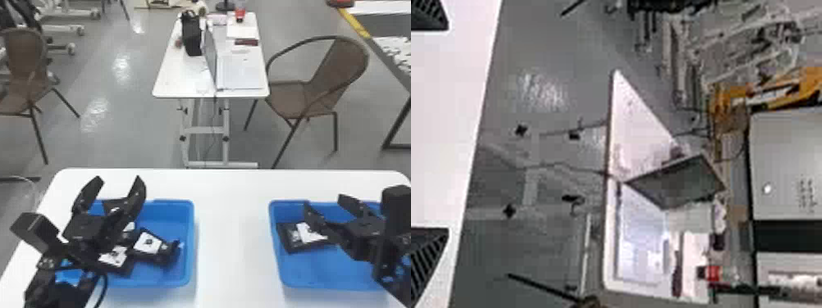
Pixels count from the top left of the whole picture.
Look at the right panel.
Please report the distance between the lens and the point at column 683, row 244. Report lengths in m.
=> 1.642 m.
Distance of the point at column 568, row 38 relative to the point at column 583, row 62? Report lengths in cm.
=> 20.6 cm.
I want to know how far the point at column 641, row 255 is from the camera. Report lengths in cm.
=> 120.0 cm.
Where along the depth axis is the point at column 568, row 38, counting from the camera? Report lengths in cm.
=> 246.5 cm.
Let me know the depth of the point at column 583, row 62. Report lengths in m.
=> 2.622 m.
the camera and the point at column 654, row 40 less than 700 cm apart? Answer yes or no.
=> Yes.
